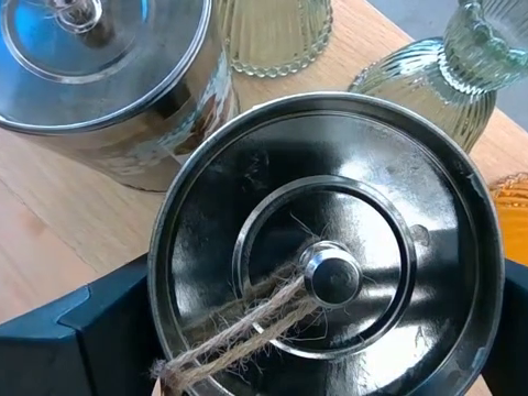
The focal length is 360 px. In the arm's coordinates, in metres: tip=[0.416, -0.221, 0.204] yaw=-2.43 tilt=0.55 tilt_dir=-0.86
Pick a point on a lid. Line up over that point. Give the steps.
Lid: at (349, 187)
Where the gripper would land: (319, 258)
Error right in the picture ~ 0.003 m
Error up in the picture ~ 0.014 m
Picture right, in the arm's axes = (cos(yaw), sin(yaw)) = (cos(-2.43), sin(-2.43)) = (-0.757, -0.653)
Picture up, in the arm's axes = (-sin(yaw), cos(yaw)) = (0.653, -0.757)
Move = error right * picture right + error up * picture up = 0.003 * (-0.757, -0.653) + 0.014 * (0.653, -0.757) = (0.007, -0.013) m
Goal = tip + move = (0.416, -0.221) + (0.007, -0.013) = (0.423, -0.234) m
Distance to move = sqrt(0.007**2 + (-0.013)**2) = 0.015 m
Already lined up (within 0.02 m)? 0.015 < 0.02, so yes
